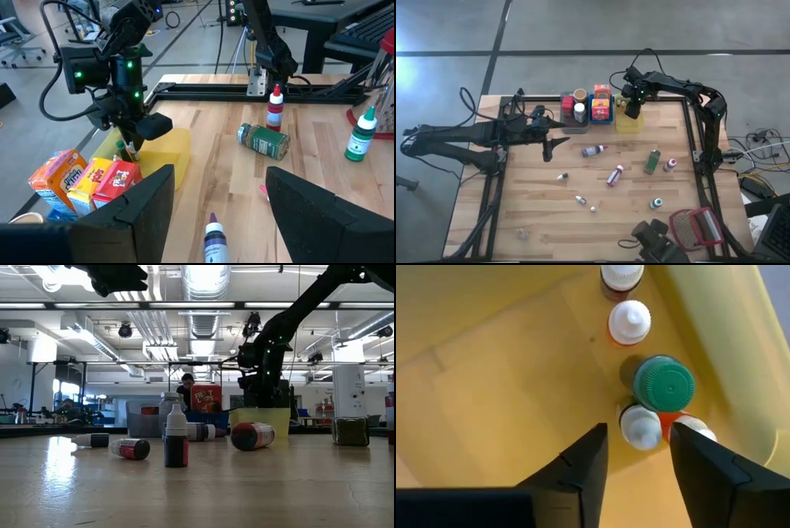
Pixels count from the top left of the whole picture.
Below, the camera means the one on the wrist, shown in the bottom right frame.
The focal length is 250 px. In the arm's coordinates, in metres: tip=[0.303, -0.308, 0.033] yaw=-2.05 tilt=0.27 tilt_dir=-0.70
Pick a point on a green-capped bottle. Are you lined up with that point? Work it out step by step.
Green-capped bottle: at (663, 385)
Where the gripper would land: (643, 436)
Gap right in the picture ~ 0.001 m
Gap up in the picture ~ 0.024 m
Picture right, in the arm's axes = (cos(yaw), sin(yaw)) = (cos(-2.05), sin(-2.05)) = (-0.461, -0.887)
Picture up, in the arm's axes = (-sin(yaw), cos(yaw)) = (0.887, -0.461)
Move = gap right * picture right + gap up * picture up = 0.001 * (-0.461, -0.887) + 0.024 * (0.887, -0.461) = (0.021, -0.012) m
New position = tip + move = (0.303, -0.308) + (0.021, -0.012) = (0.324, -0.320) m
Distance to move = sqrt(0.021**2 + (-0.012)**2) = 0.024 m
Lined up (within 0.02 m)? 0.024 >= 0.02, so no
